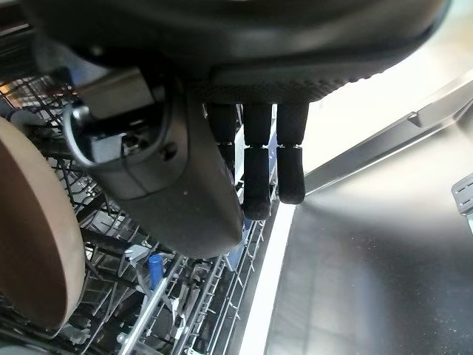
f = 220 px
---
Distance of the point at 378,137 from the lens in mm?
Depth: 508 mm.

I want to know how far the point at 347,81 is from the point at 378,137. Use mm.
Best guess: 542 mm.

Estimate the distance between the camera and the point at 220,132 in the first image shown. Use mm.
The point at 220,132 in the first image shown sits about 128 mm away.

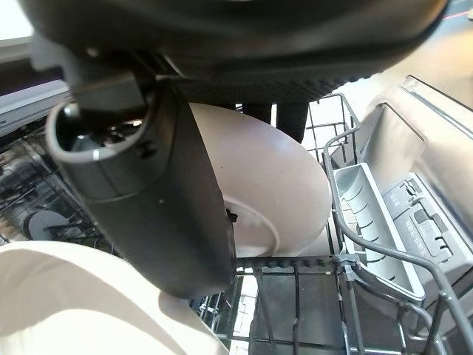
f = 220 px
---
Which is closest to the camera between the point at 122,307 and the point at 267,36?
Pretty sure it's the point at 267,36.

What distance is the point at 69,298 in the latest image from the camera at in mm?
I'd say 141 mm.

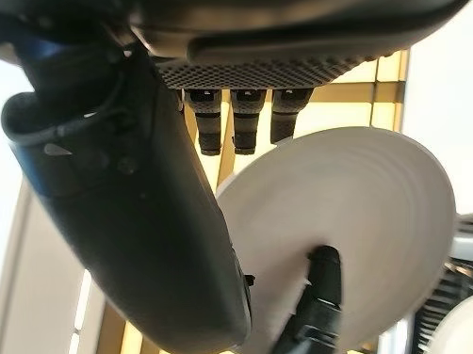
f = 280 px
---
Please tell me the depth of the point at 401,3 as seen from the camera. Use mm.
Its depth is about 49 mm.

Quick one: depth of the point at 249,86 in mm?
It's roughly 85 mm from the lens.

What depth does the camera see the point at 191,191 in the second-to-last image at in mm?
It's roughly 61 mm from the lens.

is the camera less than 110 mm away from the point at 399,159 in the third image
nope

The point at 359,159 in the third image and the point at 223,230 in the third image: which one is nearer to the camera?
That's the point at 223,230 in the third image.

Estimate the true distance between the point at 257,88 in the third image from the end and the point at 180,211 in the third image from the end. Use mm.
Just about 44 mm.

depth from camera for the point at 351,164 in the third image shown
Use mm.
Its depth is about 171 mm.

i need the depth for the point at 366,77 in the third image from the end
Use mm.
About 58 mm.

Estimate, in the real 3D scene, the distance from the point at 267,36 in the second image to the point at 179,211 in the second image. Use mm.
Approximately 45 mm.

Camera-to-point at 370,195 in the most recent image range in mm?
185 mm or so.

